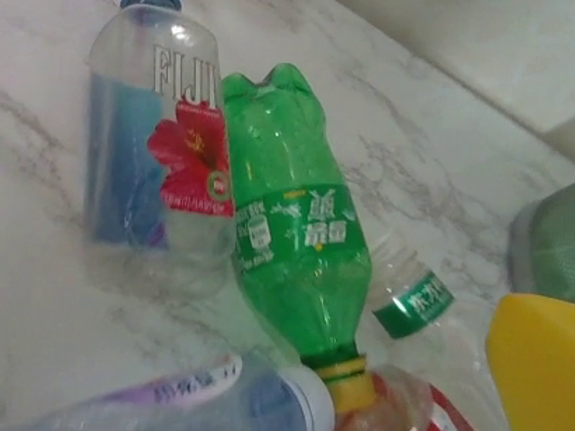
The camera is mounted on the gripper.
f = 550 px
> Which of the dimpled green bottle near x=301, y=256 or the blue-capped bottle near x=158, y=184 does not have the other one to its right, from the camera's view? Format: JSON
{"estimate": "the dimpled green bottle"}
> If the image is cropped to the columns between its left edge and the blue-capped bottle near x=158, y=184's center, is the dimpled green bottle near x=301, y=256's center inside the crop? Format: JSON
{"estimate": "no"}
